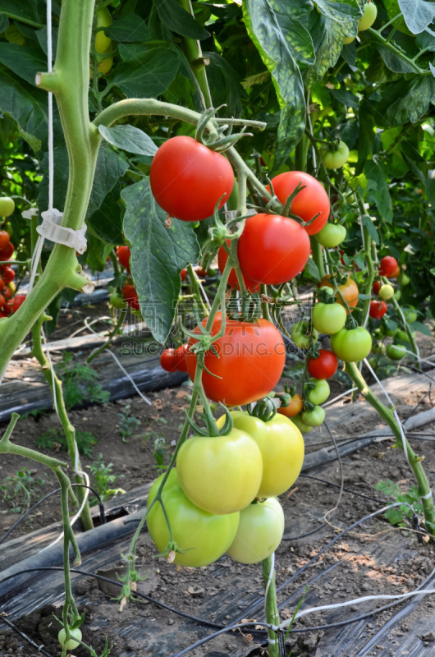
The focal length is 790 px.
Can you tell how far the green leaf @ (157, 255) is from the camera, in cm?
65.7 centimetres
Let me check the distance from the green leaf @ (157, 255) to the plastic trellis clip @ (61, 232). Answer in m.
0.128 metres
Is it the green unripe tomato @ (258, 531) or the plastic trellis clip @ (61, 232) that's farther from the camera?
The green unripe tomato
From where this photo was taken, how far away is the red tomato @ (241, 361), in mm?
595 millimetres
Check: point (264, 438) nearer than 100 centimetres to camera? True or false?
True
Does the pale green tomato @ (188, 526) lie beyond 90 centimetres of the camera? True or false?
False
